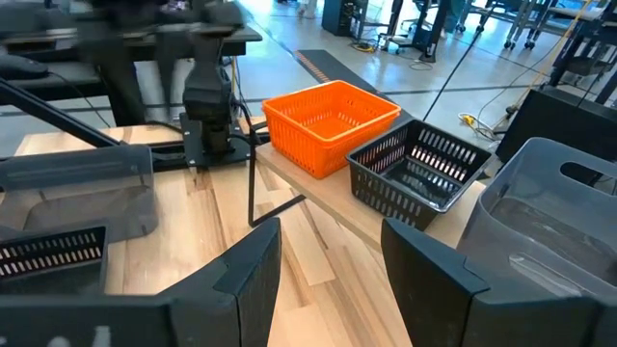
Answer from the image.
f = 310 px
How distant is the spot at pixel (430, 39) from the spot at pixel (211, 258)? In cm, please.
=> Estimated: 464cm.
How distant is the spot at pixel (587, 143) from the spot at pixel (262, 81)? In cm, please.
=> Estimated: 255cm.
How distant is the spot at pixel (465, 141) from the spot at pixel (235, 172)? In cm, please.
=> Estimated: 40cm.
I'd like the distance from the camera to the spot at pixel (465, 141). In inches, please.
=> That's 15in.
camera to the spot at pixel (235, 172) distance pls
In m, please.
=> Roughly 0.61m.
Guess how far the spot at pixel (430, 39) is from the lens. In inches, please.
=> Roughly 167in from the viewpoint.
